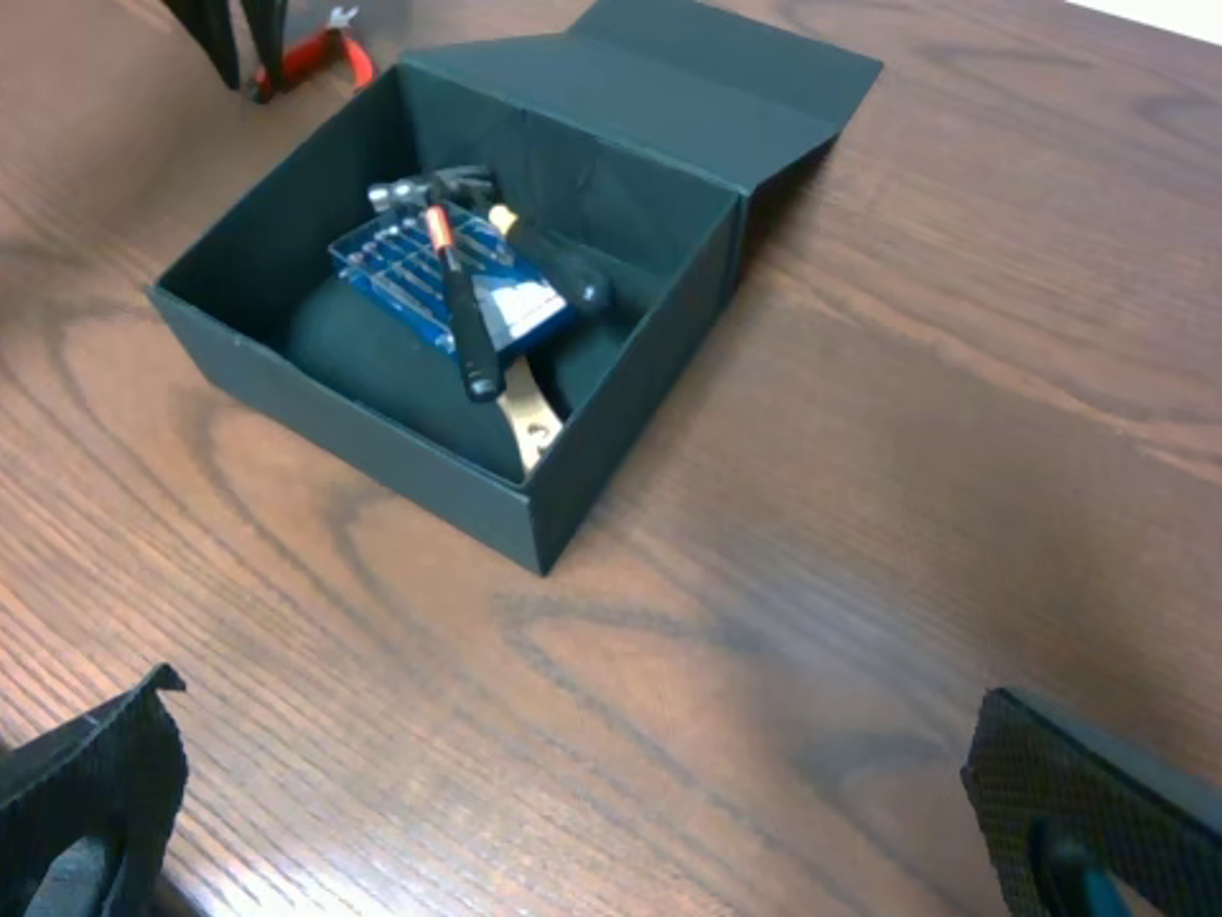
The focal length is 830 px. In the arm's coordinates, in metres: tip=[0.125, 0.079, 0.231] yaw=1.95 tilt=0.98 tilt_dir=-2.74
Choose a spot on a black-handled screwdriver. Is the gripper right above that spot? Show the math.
Black-handled screwdriver: at (469, 334)
Spot straight below the gripper: (590, 899)
Error right in the image ≈ -0.049 m
Error up in the image ≈ 0.210 m
Image right, in the arm's axes = (cos(yaw), sin(yaw)) = (cos(1.95), sin(1.95)) = (-0.370, 0.929)
Image up, in the arm's axes = (-sin(yaw), cos(yaw)) = (-0.929, -0.370)
Move = error right · image right + error up · image up = -0.049 · (-0.370, 0.929) + 0.210 · (-0.929, -0.370) = (-0.177, -0.123) m
Goal = tip + move = (0.125, 0.079) + (-0.177, -0.123) = (-0.052, -0.044) m
Length of the move = √((-0.177)² + (-0.123)²) = 0.216 m
Lined up (within 0.02 m)? 0.216 ≥ 0.02, so no
